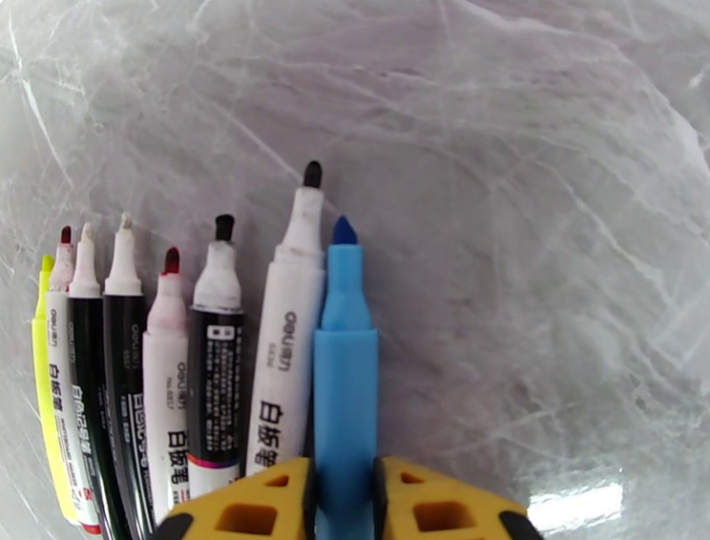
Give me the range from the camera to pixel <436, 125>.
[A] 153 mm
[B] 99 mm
B

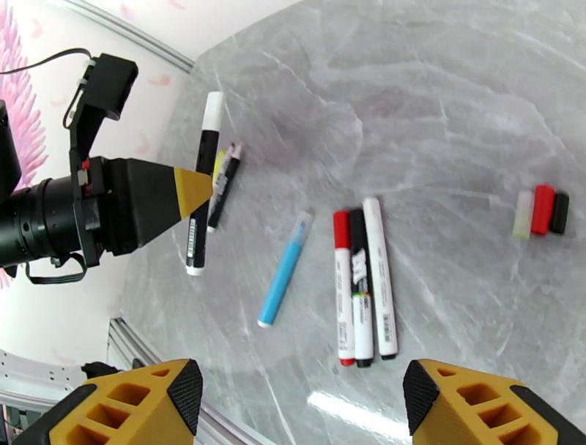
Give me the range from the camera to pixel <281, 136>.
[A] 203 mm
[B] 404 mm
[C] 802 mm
B

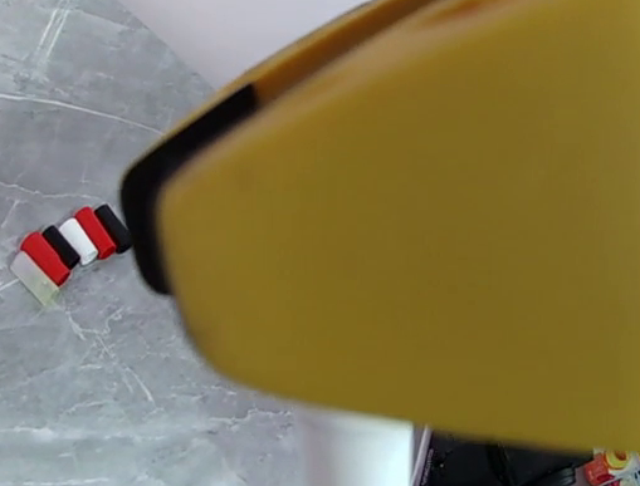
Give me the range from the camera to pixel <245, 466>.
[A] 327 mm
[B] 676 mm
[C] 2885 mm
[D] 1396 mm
A

